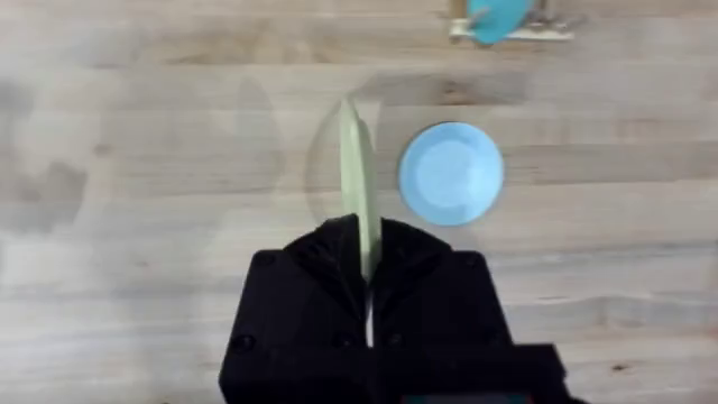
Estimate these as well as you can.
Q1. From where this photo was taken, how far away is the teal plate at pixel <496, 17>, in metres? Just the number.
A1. 0.376

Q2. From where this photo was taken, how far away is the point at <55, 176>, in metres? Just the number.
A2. 0.435

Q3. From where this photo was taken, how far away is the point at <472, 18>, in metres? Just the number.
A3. 0.408

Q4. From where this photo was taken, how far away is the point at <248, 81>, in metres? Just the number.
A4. 0.432

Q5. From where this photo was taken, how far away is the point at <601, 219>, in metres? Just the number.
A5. 0.482

